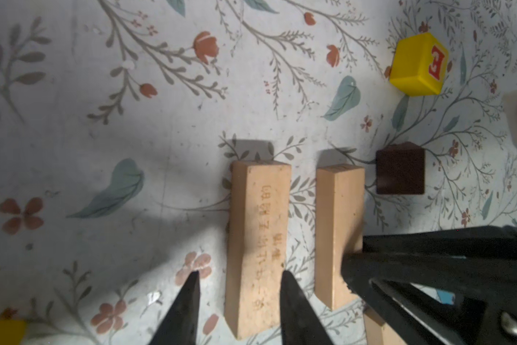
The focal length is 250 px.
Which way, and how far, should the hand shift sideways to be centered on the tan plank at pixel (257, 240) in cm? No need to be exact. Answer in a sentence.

In the left-right direction, the tan plank at pixel (257, 240) is displaced from the claw by 1cm to the right.

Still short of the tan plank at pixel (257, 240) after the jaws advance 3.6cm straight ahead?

no

